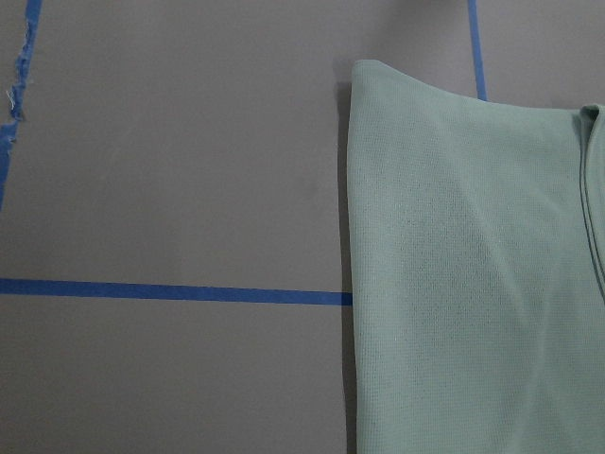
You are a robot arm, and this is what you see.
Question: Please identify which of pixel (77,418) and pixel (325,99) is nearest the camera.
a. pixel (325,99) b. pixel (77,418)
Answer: b. pixel (77,418)

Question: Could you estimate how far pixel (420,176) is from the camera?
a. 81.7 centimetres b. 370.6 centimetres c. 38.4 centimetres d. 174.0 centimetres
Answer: c. 38.4 centimetres

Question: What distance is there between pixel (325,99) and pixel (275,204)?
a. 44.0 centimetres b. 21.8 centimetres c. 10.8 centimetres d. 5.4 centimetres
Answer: c. 10.8 centimetres

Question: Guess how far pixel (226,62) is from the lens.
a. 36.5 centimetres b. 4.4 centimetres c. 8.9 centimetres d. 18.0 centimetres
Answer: a. 36.5 centimetres

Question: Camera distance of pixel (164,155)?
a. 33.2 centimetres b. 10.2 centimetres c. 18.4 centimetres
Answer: a. 33.2 centimetres

